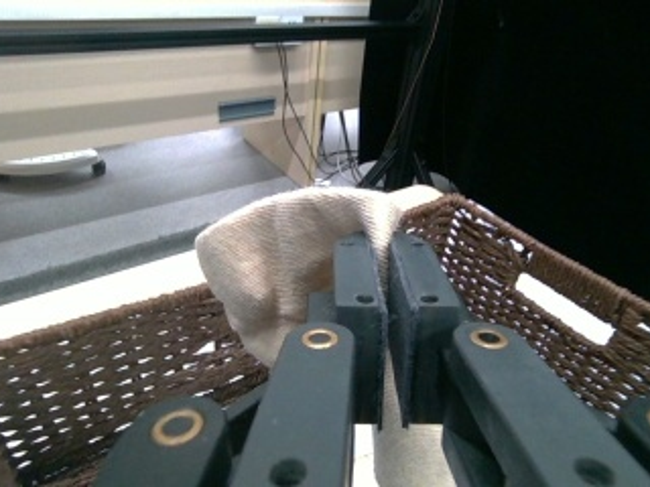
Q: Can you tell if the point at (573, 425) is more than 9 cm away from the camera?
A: No
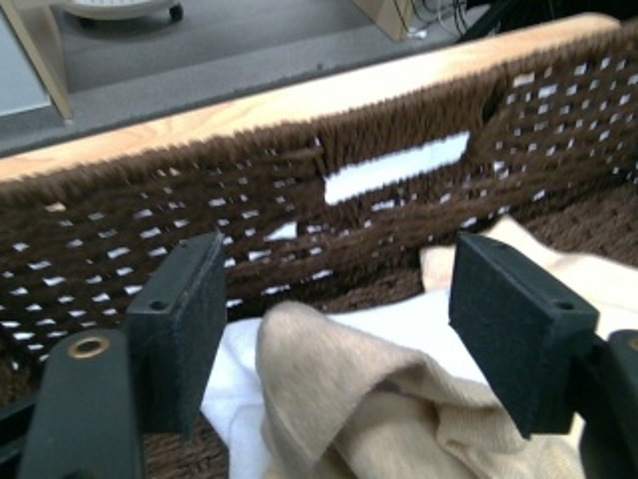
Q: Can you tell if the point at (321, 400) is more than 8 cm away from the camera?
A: Yes
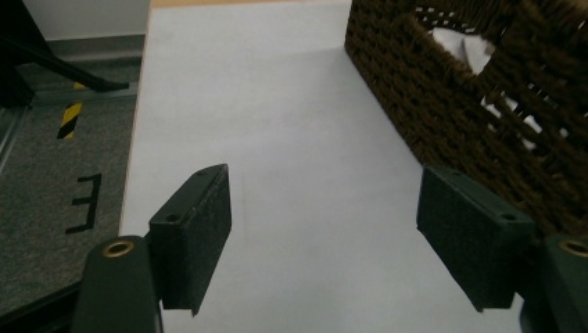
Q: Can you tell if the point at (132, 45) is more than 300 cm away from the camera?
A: No
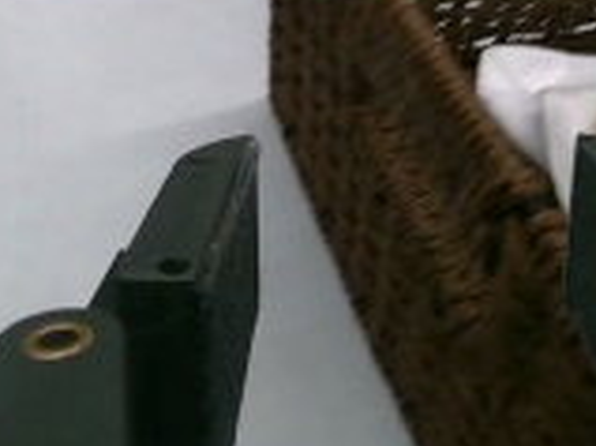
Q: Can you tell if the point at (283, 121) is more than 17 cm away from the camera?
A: Yes
